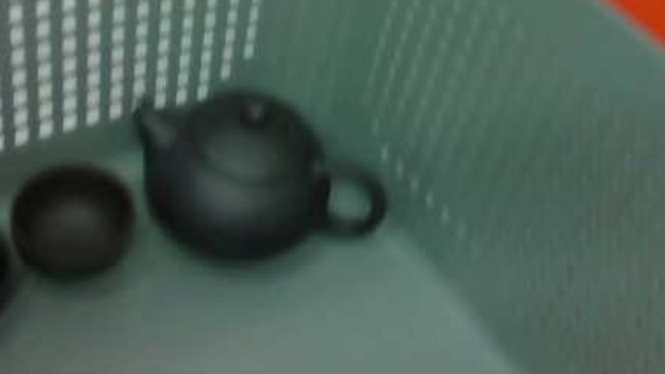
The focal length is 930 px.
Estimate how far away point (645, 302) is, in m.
0.355
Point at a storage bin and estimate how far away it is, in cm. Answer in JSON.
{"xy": [616, 166], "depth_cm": 34.8}
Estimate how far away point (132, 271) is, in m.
0.420
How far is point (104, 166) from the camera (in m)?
0.437
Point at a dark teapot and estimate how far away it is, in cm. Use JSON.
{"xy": [237, 181], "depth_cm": 41.6}
